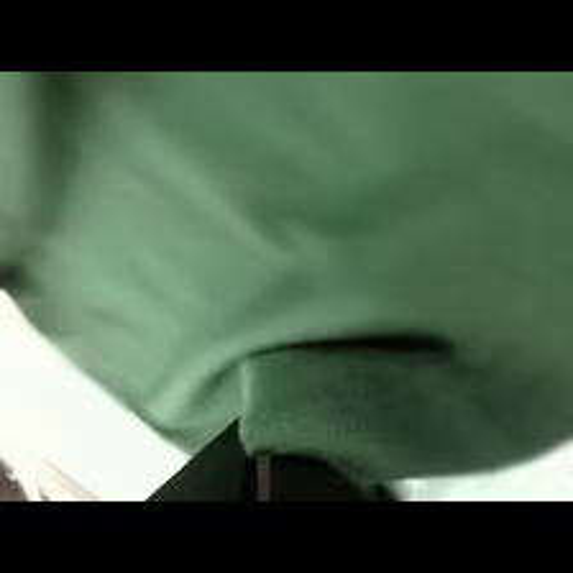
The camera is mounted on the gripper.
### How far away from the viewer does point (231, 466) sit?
roughly 14.8 cm

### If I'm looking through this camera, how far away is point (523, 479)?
roughly 17.0 cm

